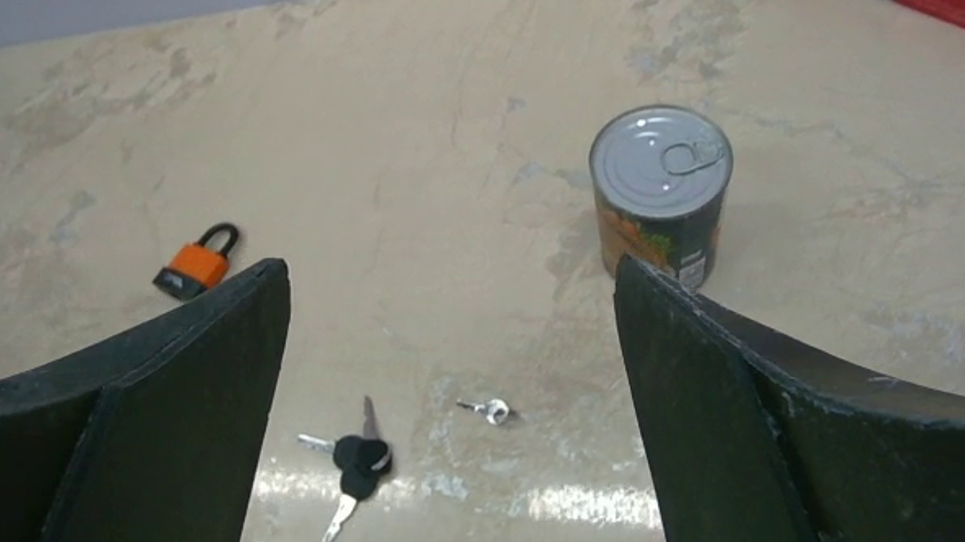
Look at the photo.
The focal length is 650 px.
Distance from the claw tips to the orange-bodied padlock at (198, 268) is estimated at 0.402m.
